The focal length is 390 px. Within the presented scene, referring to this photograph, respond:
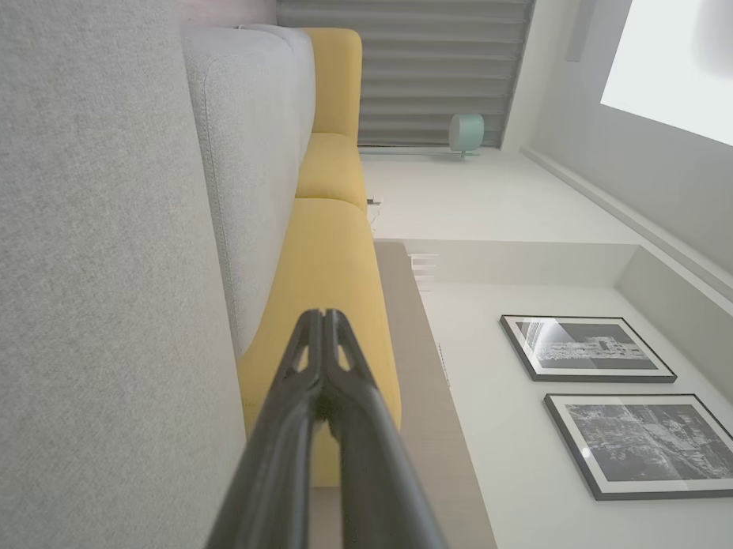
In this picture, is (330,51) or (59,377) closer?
(59,377)

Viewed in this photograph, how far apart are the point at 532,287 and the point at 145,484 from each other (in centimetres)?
237.9

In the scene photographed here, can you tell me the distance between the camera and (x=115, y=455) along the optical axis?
7.85 inches

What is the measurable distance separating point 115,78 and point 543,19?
13.452 ft

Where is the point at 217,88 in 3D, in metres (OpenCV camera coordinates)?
(-0.208, -0.260, 0.523)

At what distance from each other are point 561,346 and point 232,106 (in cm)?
178.8

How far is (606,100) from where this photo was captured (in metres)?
2.94

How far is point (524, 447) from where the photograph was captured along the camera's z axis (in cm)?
140.6

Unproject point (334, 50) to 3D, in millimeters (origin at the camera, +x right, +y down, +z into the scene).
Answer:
(-219, -1504, 2603)

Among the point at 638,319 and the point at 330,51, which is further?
the point at 330,51

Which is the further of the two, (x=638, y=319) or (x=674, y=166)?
(x=674, y=166)

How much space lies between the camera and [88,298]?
177 millimetres

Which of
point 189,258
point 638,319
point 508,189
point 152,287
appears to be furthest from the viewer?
point 508,189

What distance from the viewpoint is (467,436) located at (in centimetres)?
141.9

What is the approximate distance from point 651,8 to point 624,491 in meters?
2.87

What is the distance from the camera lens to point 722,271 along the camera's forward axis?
1970 millimetres

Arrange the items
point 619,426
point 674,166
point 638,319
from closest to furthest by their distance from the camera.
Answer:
1. point 619,426
2. point 638,319
3. point 674,166

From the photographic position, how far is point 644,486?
4.204 ft

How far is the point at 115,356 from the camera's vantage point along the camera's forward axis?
20.0cm

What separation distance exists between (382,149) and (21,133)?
3737 mm

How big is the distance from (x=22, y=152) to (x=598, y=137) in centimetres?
352.9

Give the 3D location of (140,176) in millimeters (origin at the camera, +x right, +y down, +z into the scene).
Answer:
(-142, -62, 229)

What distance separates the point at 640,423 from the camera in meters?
1.51
